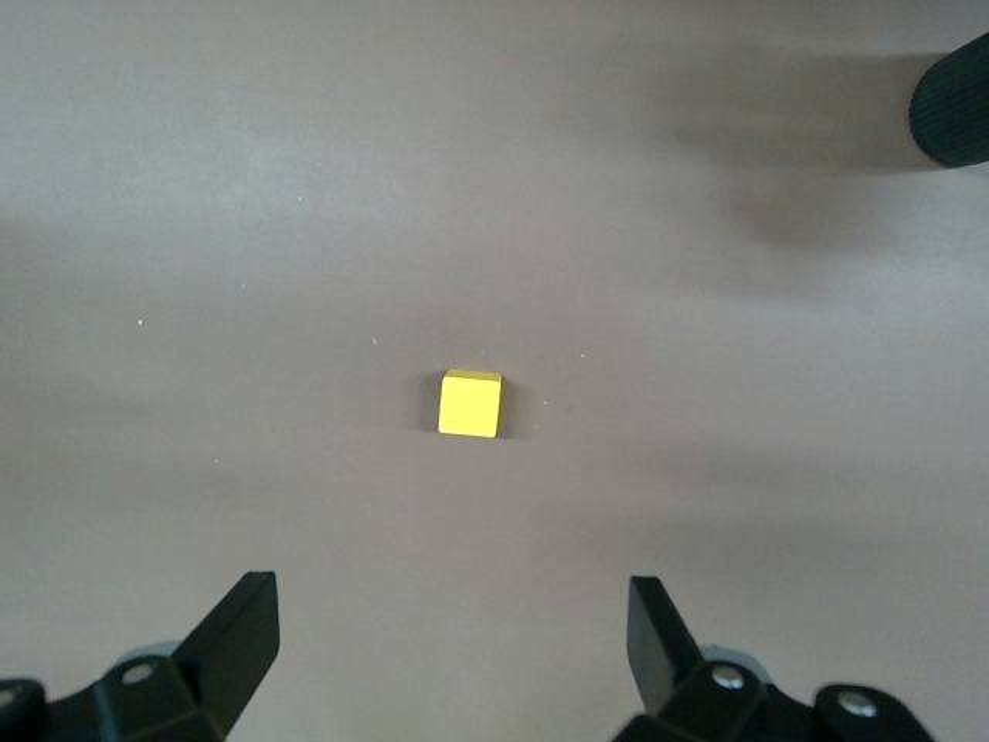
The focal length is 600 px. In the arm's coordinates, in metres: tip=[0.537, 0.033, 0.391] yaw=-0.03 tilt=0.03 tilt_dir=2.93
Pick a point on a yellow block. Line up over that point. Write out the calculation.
Yellow block: at (470, 404)
Spot straight below the gripper: (495, 399)
Error right in the image: about -0.022 m
Error up in the image: about -0.004 m
Image right, in the arm's axes = (cos(yaw), sin(yaw)) = (cos(-0.03), sin(-0.03)) = (1.000, -0.030)
Image up, in the arm's axes = (-sin(yaw), cos(yaw)) = (0.030, 1.000)
Move = error right * image right + error up * image up = -0.022 * (1.000, -0.030) + (-0.004) * (0.030, 1.000) = (-0.022, -0.003) m
New position = tip + move = (0.537, 0.033) + (-0.022, -0.003) = (0.515, 0.030) m
Length of the move = sqrt((-0.022)^2 + (-0.003)^2) = 0.022 m
Lined up before moving (within 0.02 m)? 0.022 >= 0.02, so no
